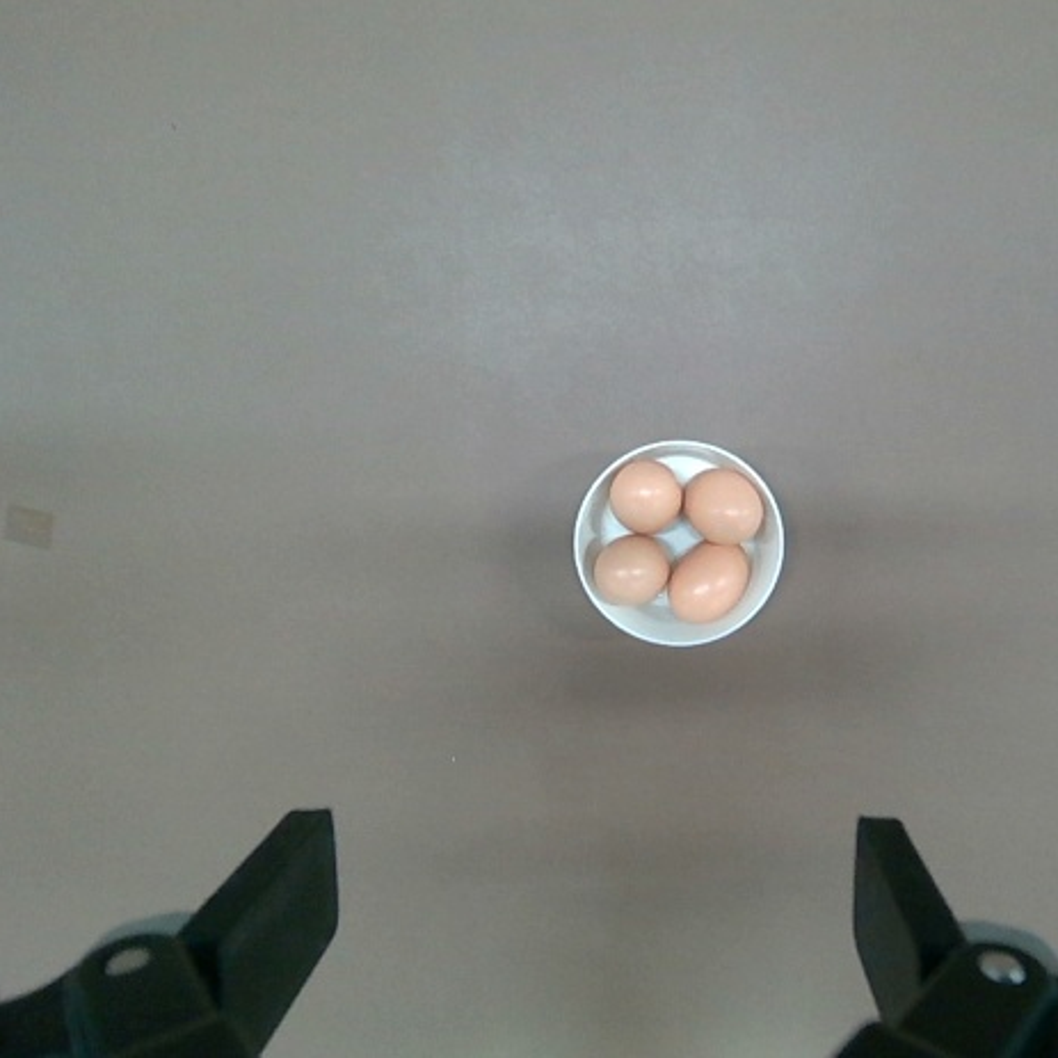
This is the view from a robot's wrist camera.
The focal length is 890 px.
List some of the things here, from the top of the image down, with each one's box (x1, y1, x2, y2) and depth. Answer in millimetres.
1. white bowl: [574, 441, 784, 647], 526 mm
2. brown egg: [610, 459, 683, 535], 494 mm
3. brown egg: [686, 468, 763, 544], 498 mm
4. brown egg: [594, 535, 670, 606], 503 mm
5. brown egg: [667, 544, 750, 624], 506 mm

